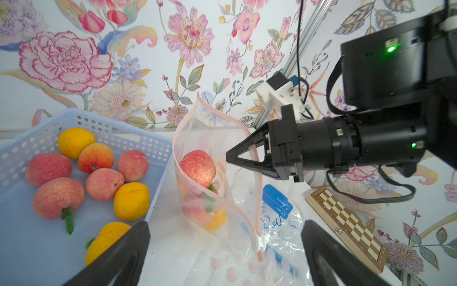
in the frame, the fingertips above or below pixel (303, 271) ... above
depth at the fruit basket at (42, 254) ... 23.8cm
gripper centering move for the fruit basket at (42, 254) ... left by 27.5cm, then down by 16.3cm
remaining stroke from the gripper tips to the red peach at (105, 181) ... 17.3cm
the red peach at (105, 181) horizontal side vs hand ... left
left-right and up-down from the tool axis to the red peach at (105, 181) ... left by 22.7cm, then down by 11.3cm
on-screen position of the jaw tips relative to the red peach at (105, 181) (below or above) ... below
